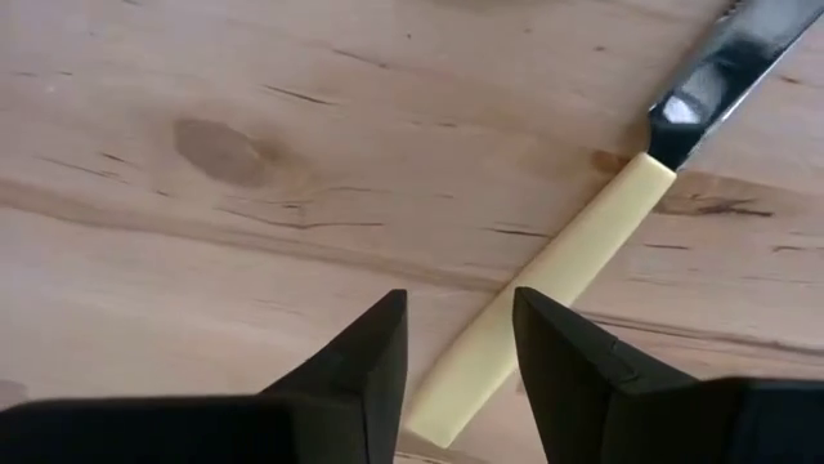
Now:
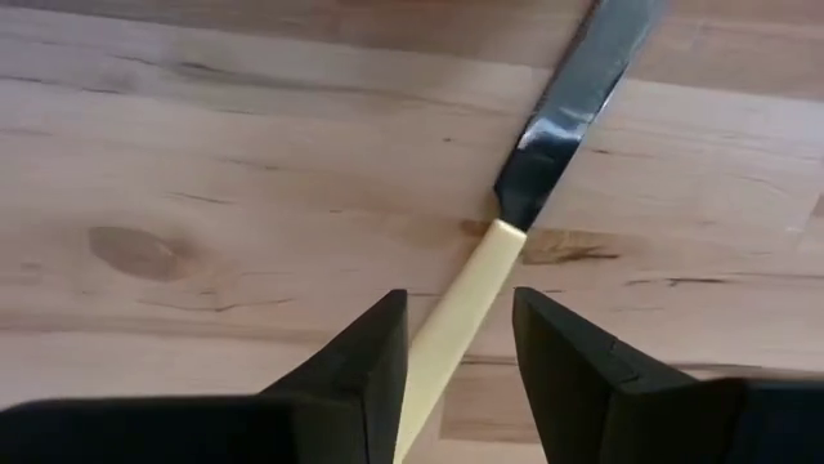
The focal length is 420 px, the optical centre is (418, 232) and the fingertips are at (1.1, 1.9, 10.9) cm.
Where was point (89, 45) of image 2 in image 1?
out of view
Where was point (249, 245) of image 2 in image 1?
[345, 155]
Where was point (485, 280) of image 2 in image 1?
[611, 226]
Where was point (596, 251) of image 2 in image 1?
[744, 206]
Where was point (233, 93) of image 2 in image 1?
out of view
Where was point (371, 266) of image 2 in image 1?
[481, 194]
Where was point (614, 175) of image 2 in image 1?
[798, 113]
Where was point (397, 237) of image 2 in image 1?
[517, 164]
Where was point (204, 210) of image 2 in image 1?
[299, 109]
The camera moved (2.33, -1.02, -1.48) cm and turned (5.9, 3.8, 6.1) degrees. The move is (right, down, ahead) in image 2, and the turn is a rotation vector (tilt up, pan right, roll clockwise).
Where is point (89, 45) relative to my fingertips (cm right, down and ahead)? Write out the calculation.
Same point in image 1: out of view, so can't triangulate
Depth by eye ≈ 10.8 cm
Right of the camera ≈ -8.6 cm
Down from the camera ≈ -4.9 cm
Offset = (right, down, depth) - fingertips = (-8.6, -4.9, 10.8) - (1.1, 1.9, 10.9) = (-9.7, -6.8, -0.1) cm
Would the fingertips close on that exact spot? no
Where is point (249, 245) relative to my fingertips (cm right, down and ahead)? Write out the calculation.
Same point in image 1: (345, 155)
Lens distortion: small
Corrected for the turn = (345, 155) rotated by (-5.9, -3.8, -6.1) degrees = (312, 208)
Parallax in x = 312 - 249 = 63 px
Pixels from centre = 312 - 418 = -106 px
Depth = (focal length · move right - pixels from centre · move ahead) / parallax = (420 · 2.33 - (-106) · (-1.48)) / 63 = (978.6 - 156.88) / 63 = 821.72 / 63 = 13.0 cm
Right of the camera = (x - centre x) · depth / focal length = (249 - 418) · 13.0 / 420 = -5.2 cm
Down from the camera = (y - centre y) · depth / focal length = (245 - 232) · 13.0 / 420 = 0.4 cm
Offset = (right, down, depth) - fingertips = (-5.2, 0.4, 13.0) - (1.1, 1.9, 10.9) = (-6.3, -1.5, 2.1) cm
Would the fingertips close on that exact spot? no
